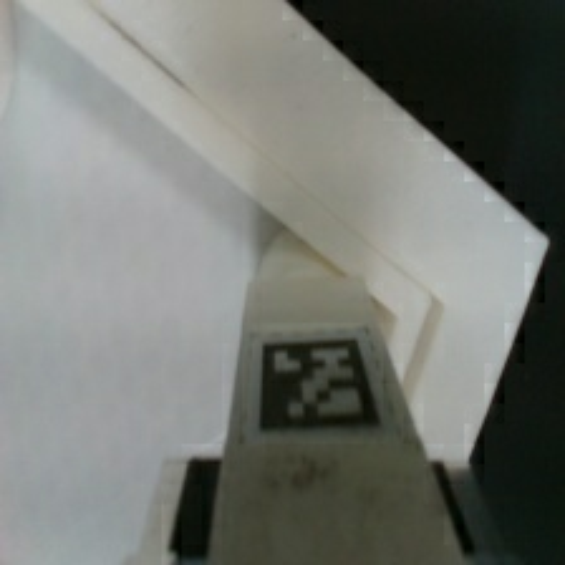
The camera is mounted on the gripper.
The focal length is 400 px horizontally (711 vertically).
the surface at <384, 225>-to-surface at <233, 261> depth gap: 2.8 cm.
the surface at <303, 185> / the surface at <384, 225> distance: 2.2 cm.
closer: the surface at <329, 172> or the surface at <129, 107>: The surface at <329, 172>.
